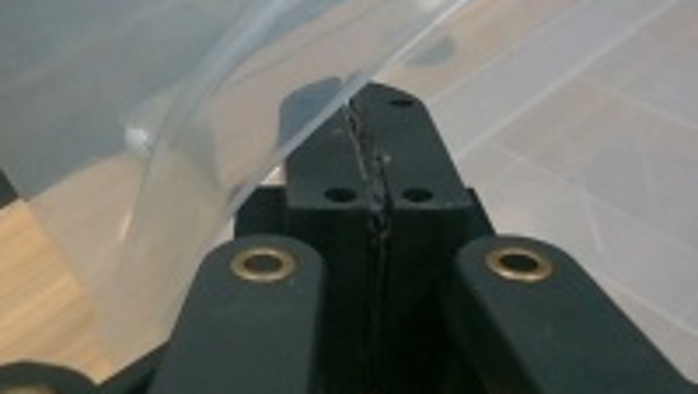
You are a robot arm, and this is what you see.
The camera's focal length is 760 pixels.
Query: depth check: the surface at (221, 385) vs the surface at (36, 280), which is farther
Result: The surface at (36, 280)
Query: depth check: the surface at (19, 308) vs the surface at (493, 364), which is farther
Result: The surface at (19, 308)
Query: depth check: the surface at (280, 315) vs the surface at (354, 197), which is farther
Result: The surface at (354, 197)
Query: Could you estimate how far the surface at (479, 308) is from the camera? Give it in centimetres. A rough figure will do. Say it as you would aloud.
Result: Seven centimetres
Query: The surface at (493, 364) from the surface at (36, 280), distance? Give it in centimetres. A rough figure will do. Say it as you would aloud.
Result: Thirty-five centimetres
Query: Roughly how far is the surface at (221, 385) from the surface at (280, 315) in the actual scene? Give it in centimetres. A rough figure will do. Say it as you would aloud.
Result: One centimetre
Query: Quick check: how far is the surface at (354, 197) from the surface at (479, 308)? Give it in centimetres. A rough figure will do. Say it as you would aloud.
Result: Two centimetres
